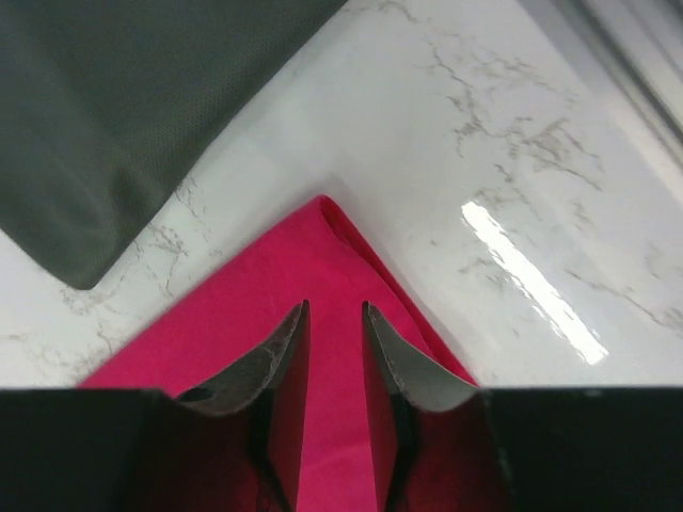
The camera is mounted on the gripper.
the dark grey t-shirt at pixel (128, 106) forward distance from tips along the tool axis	73 millimetres
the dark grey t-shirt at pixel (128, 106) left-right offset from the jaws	left 82 millimetres
